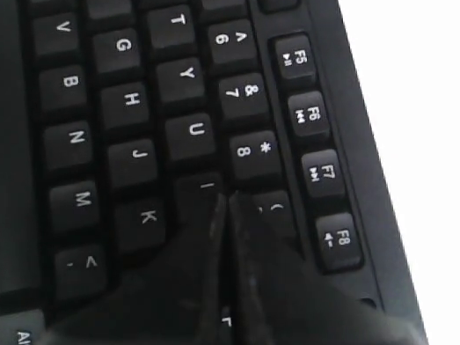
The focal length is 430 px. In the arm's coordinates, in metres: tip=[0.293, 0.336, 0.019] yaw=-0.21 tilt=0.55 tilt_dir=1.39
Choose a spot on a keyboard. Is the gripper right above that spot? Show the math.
Keyboard: pixel (157, 75)
Spot straight below the gripper: (225, 245)
Error right in the picture: about -0.023 m
Error up in the picture: about 0.053 m
Picture right, in the arm's axes = (cos(yaw), sin(yaw)) = (cos(-0.21), sin(-0.21)) = (0.978, -0.208)
Picture up, in the arm's axes = (-sin(yaw), cos(yaw)) = (0.208, 0.978)
Move = error right * picture right + error up * picture up = -0.023 * (0.978, -0.208) + 0.053 * (0.208, 0.978) = (-0.011, 0.057) m
Goal = tip + move = (0.293, 0.336) + (-0.011, 0.057) = (0.282, 0.393) m
Length of the move = sqrt((-0.011)^2 + 0.057^2) = 0.058 m
Lined up (within 0.02 m)? 0.058 >= 0.02, so no
